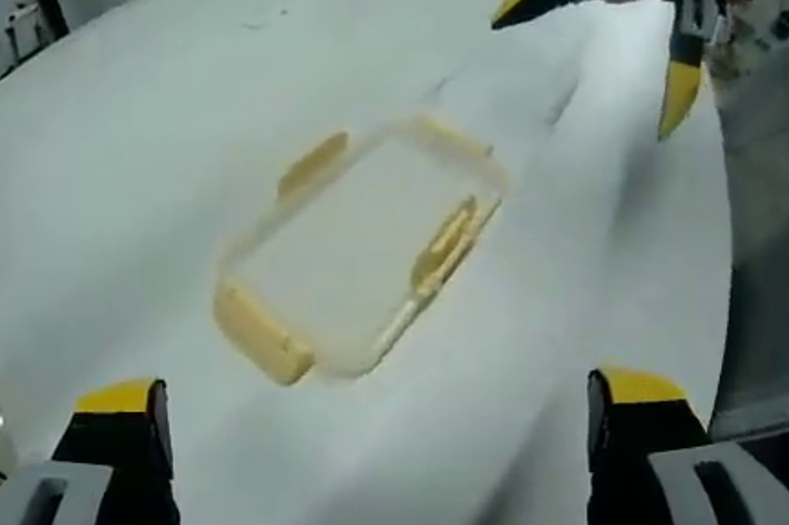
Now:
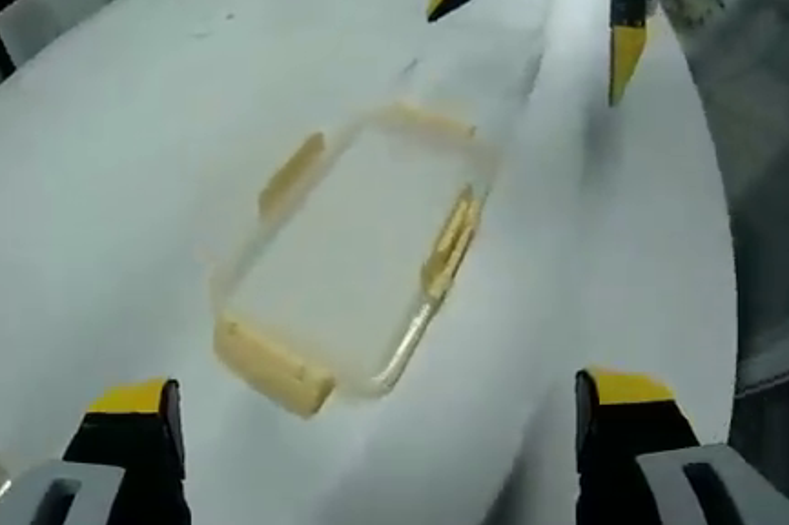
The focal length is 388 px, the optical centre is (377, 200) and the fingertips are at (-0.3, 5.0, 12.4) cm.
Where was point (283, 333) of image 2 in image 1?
[277, 306]
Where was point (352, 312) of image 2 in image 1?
[345, 298]
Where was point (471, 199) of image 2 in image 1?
[473, 210]
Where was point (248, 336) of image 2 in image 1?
[244, 302]
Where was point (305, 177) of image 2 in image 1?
[324, 171]
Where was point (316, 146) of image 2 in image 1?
[339, 144]
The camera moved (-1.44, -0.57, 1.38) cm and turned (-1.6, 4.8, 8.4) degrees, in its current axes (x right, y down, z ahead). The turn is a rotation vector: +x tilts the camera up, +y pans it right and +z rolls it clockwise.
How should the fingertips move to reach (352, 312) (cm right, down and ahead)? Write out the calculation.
Match in image 1: (345, 298)
Lens distortion: small
Without the rotation = (345, 298) rotated by (1.6, -4.8, -8.4) degrees = (326, 293)
Parallax in x = 326 - 352 = -26 px
Pixels from centre = 326 - 377 = -51 px
Depth = (focal length · move right - pixels from centre · move ahead) / parallax = (388 · (-1.44) - (-51) · 1.38) / (-26) = (-558.72 - (-70.38)) / (-26) = -488.34 / (-26) = 18.8 cm
Right of the camera ≈ -1.3 cm
Down from the camera ≈ 5.6 cm
Offset = (right, down, depth) - fingertips = (-1.3, 5.6, 18.8) - (-0.3, 5.0, 12.4) = (-1.0, 0.6, 6.4) cm
Between the fingers? no
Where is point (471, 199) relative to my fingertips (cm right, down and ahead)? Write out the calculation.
Match in image 1: (473, 210)
Lens distortion: small
Without the rotation = (473, 210) rotated by (1.6, -4.8, -8.4) degrees = (439, 188)
Parallax in x = 439 - 471 = -32 px
Pixels from centre = 439 - 377 = 62 px
Depth = (focal length · move right - pixels from centre · move ahead) / parallax = (388 · (-1.44) - 62 · 1.38) / (-32) = (-558.72 - 85.56) / (-32) = -644.28 / (-32) = 20.1 cm
Right of the camera = (x - centre x) · depth / focal length = (471 - 377) · 20.1 / 388 = 4.9 cm
Down from the camera = (y - centre y) · depth / focal length = (199 - 200) · 20.1 / 388 = -0.1 cm
Offset = (right, down, depth) - fingertips = (4.9, -0.1, 20.1) - (-0.3, 5.0, 12.4) = (5.2, -5.1, 7.7) cm
Between the fingers? no
